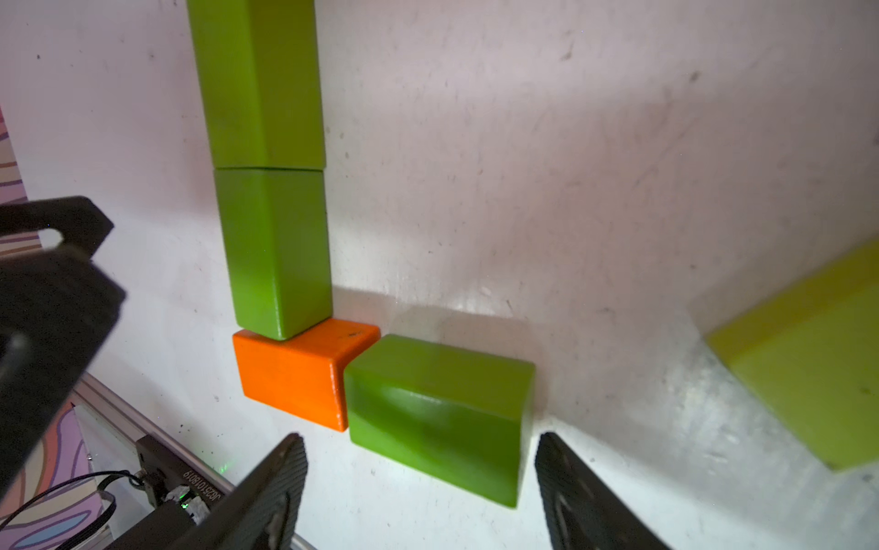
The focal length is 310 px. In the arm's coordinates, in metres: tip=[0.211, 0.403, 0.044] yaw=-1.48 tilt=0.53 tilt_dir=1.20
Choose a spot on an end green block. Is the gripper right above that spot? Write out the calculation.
End green block: pixel (254, 39)
Going straight down, the gripper lands at: (434, 441)
Offset right in the image ≈ -0.064 m
Offset up in the image ≈ 0.116 m
Image right, in the arm's axes = (cos(yaw), sin(yaw)) = (cos(-1.48), sin(-1.48)) = (0.091, -0.996)
Image up, in the arm's axes = (-sin(yaw), cos(yaw)) = (0.996, 0.091)
Move = offset right × image right + offset up × image up = -0.064 × (0.091, -0.996) + 0.116 × (0.996, 0.091) = (0.110, 0.074) m
Target = tip + move = (0.211, 0.403) + (0.110, 0.074) = (0.321, 0.477) m
Length of the move = √(0.110² + 0.074²) = 0.133 m
Lined up (within 0.02 m)? 0.133 ≥ 0.02, so no
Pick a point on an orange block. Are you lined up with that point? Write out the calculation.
Orange block: pixel (291, 371)
Going straight down, the gripper lands at: (434, 441)
Offset right in the image ≈ -0.065 m
Offset up in the image ≈ 0.006 m
Image right, in the arm's axes = (cos(yaw), sin(yaw)) = (cos(-1.48), sin(-1.48)) = (0.091, -0.996)
Image up, in the arm's axes = (-sin(yaw), cos(yaw)) = (0.996, 0.091)
Move = offset right × image right + offset up × image up = -0.065 × (0.091, -0.996) + 0.006 × (0.996, 0.091) = (0.000, 0.065) m
Target = tip + move = (0.211, 0.403) + (0.000, 0.065) = (0.211, 0.468) m
Length of the move = √(0.000² + 0.065²) = 0.065 m
Lined up (within 0.02 m)? 0.065 ≥ 0.02, so no
